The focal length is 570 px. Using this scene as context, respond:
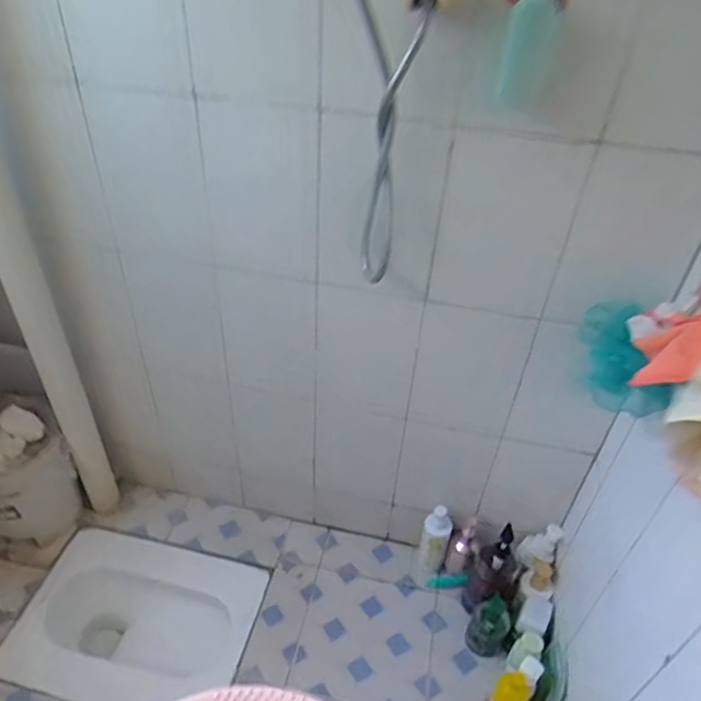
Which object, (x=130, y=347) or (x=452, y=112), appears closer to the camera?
(x=452, y=112)

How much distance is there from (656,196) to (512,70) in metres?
0.455

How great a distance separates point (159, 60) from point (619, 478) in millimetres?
992

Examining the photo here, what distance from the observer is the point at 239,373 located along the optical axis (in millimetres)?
1201

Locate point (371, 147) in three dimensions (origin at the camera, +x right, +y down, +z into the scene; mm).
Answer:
(30, -291, 835)

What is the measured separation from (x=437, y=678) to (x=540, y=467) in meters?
0.487

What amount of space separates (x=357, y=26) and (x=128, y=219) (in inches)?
20.96

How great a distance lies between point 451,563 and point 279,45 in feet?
3.623

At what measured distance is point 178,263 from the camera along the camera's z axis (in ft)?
3.536

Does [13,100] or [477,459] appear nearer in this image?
[13,100]

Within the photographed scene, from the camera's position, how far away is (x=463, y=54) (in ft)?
2.562

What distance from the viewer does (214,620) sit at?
1269 mm

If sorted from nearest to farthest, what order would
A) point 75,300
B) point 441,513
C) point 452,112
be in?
point 452,112
point 75,300
point 441,513

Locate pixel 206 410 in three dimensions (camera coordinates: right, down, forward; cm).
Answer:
(-32.4, 13.6, 127.4)

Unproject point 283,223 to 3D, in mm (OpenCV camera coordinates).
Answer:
(-115, -218, 988)

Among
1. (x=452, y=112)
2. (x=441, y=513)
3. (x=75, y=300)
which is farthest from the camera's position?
(x=441, y=513)

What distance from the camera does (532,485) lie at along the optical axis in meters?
1.208

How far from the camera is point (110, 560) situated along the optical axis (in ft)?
4.325

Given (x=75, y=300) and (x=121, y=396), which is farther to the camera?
(x=121, y=396)

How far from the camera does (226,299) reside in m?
1.106

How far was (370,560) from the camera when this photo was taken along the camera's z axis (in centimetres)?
135.9

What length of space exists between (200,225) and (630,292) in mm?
1142

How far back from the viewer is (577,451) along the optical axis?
111.7 cm
